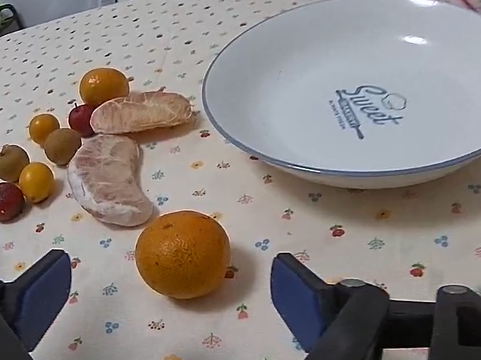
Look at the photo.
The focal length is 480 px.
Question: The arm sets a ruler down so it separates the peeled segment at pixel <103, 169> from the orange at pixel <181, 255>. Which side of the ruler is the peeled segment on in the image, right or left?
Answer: left

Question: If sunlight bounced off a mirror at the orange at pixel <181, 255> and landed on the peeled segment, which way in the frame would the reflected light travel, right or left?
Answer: left

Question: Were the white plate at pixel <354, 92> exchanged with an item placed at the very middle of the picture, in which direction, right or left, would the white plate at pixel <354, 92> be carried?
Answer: left

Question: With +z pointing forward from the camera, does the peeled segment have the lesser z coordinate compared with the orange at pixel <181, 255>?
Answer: no

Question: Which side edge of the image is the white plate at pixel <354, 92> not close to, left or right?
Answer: left

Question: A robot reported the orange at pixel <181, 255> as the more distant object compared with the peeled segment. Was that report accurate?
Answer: no

